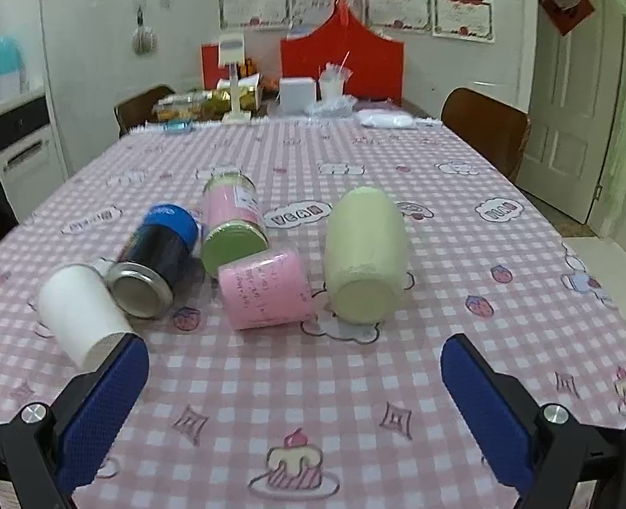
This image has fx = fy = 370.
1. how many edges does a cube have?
a cube has twelve edges.
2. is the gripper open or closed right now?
it's open
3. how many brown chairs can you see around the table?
i can see two brown chairs.
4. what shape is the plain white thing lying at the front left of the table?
it's roughly a cylinder, like a cup on its side.
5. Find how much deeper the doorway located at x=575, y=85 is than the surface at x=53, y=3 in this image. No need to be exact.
668 millimeters
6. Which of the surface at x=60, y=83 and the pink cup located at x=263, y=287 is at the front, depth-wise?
the pink cup located at x=263, y=287
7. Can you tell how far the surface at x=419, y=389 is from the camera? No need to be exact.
257 millimeters
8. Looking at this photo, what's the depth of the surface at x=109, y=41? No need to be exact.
1141 millimeters
